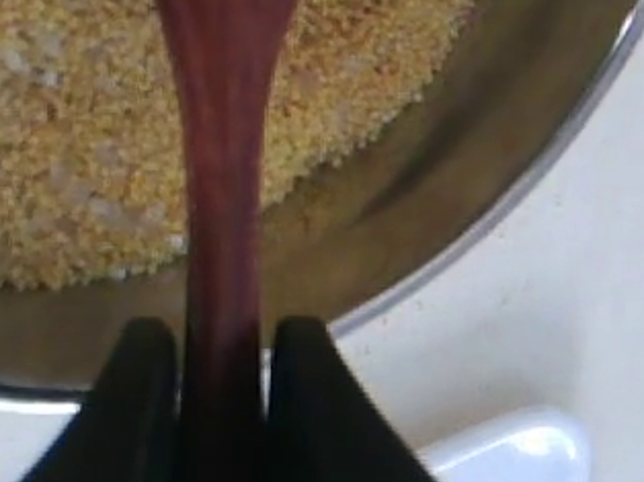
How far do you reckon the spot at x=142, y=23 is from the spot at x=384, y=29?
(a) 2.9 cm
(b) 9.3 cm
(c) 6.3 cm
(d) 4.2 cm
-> d
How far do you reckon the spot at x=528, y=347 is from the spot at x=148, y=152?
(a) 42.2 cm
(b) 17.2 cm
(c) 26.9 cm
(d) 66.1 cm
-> b
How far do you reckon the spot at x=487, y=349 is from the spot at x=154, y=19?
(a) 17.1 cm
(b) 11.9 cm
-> a
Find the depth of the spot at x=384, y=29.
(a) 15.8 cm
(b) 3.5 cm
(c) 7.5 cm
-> a
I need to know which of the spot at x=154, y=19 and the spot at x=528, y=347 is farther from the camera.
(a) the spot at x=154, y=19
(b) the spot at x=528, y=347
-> b
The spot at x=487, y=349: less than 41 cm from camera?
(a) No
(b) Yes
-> b
